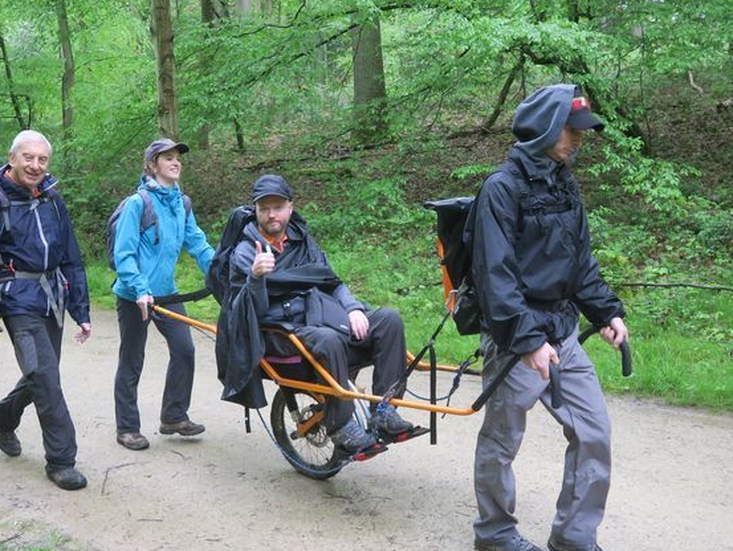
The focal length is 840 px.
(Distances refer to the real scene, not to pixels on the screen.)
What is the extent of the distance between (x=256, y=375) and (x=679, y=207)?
8.32 meters

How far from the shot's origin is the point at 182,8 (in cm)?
1883

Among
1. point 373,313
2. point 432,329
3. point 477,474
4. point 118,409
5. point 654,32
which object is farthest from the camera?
point 654,32

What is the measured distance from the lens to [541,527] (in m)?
4.52

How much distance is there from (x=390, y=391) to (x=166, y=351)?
4.74m

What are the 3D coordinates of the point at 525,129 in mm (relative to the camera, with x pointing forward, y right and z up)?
(3887, 730, 673)

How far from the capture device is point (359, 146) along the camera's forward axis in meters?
14.6

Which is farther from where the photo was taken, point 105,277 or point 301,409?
point 105,277

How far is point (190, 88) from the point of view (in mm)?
12509

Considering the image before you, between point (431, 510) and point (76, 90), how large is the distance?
12.3 meters

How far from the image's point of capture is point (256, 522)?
4.67 meters

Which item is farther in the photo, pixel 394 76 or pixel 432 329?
pixel 394 76

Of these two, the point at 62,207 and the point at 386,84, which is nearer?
the point at 62,207

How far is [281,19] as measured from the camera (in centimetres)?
1341

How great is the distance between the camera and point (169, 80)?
11.5m

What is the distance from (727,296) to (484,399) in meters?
6.17

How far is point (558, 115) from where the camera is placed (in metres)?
3.80

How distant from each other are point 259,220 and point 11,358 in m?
4.42

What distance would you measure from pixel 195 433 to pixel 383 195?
792 centimetres

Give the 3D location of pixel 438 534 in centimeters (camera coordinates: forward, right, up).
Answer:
(445, 38, -136)

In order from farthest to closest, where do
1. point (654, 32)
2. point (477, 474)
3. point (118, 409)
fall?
point (654, 32) > point (118, 409) > point (477, 474)

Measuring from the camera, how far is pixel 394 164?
45.6 feet

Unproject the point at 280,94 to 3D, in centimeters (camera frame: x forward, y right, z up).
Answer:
(1283, -131, 276)
